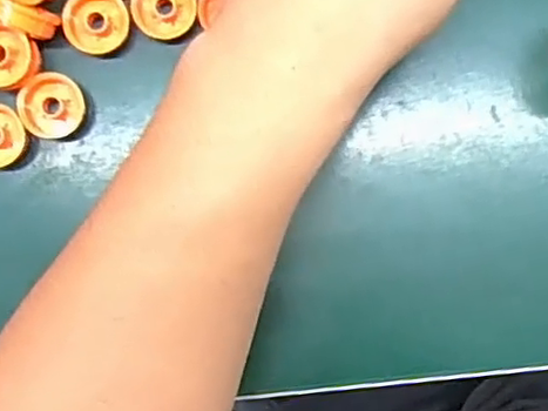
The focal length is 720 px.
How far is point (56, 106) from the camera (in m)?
0.291
